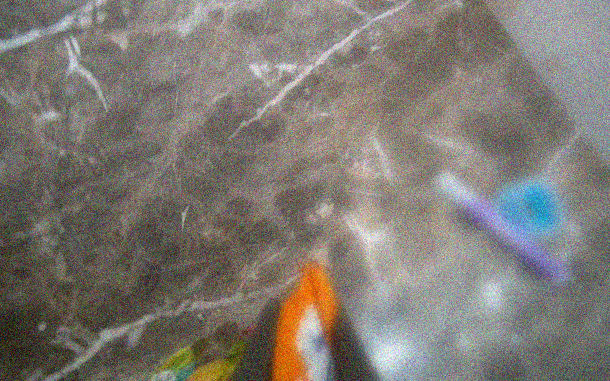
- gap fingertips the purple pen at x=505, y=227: 19.6cm
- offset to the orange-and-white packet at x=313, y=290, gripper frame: Right 0.4cm, then up 1.6cm, then back 0.4cm
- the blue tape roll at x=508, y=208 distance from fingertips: 21.1cm
